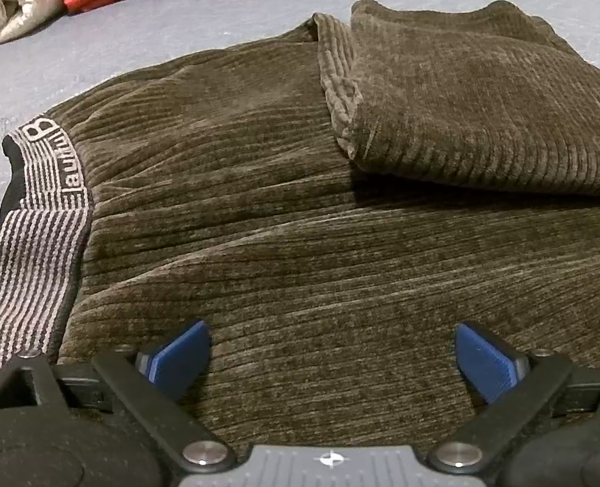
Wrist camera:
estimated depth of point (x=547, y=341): 0.132 m
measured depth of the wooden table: no wooden table in this image
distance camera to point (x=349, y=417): 0.127 m
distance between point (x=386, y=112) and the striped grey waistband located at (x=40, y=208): 0.163 m
